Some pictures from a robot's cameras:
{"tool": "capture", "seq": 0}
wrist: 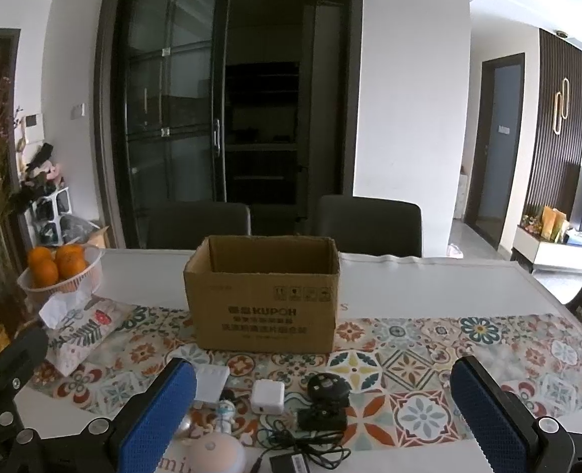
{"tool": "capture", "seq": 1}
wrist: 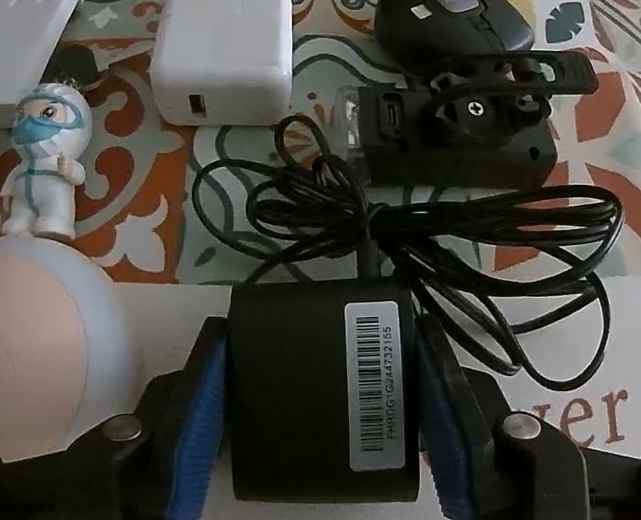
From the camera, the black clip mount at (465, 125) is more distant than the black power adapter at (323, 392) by 0.03 m.
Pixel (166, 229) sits 0.15 m from the camera.
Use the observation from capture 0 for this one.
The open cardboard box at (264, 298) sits 0.44 m from the camera.
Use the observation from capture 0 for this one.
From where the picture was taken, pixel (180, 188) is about 1.83 m away.
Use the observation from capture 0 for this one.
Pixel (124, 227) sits 1.91 m from the camera.
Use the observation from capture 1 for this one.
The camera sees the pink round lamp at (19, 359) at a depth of 0.10 m.
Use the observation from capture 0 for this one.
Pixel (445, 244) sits 1.69 m from the camera.
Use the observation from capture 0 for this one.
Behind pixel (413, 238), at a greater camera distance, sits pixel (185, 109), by 0.67 m.
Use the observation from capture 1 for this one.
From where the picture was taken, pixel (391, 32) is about 0.17 m away.
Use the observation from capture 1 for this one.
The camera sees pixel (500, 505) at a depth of 0.07 m.
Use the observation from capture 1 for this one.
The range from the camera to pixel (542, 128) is 0.15 m.
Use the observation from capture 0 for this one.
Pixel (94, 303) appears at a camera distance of 0.51 m.
